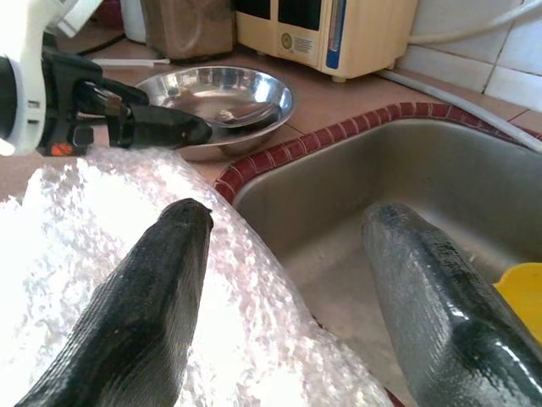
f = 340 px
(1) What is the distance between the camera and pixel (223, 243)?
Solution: Approximately 16.0 cm
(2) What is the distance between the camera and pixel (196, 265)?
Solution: Approximately 7.9 cm
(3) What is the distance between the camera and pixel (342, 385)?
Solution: Approximately 11.0 cm
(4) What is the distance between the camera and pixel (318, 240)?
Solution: Approximately 41.7 cm
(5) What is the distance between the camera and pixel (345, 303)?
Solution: Approximately 37.5 cm
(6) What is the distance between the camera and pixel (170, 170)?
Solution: Approximately 20.7 cm
